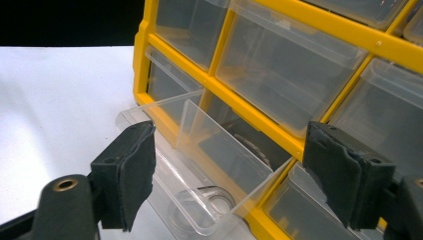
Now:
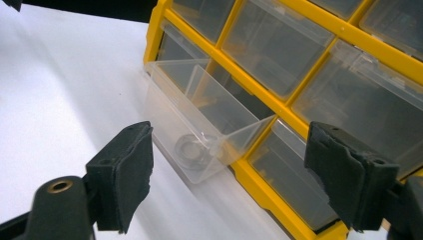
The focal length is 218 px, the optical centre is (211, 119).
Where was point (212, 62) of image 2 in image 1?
[207, 92]
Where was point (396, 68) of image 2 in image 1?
out of view
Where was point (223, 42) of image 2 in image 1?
[218, 67]
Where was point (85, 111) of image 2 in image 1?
[62, 169]
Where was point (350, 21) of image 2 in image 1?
[390, 30]
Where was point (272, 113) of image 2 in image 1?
[288, 156]
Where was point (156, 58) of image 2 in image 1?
[146, 88]
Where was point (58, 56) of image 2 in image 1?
[36, 102]
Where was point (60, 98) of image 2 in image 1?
[33, 157]
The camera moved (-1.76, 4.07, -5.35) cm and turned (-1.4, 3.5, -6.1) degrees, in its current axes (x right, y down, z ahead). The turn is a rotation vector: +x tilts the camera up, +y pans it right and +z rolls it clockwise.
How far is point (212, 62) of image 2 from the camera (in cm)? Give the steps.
Same point in image 1: (207, 92)
Lens distortion: small
Without the rotation = (207, 92) rotated by (1.4, -3.5, 6.1) degrees = (197, 86)
Shift in y = 86 − 62 = 24 px
Pixels from centre = 86 − 119 = -33 px
Depth = (focal length × move down − pixels from centre × move ahead) / shift = (218 × 4.07 − (-33) × (-5.35)) / 24 = (887.26 − 176.55) / 24 = 710.71 / 24 = 29.6 cm
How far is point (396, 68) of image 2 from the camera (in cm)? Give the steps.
Same point in image 1: out of view, so can't triangulate
Depth ≈ 17.1 cm
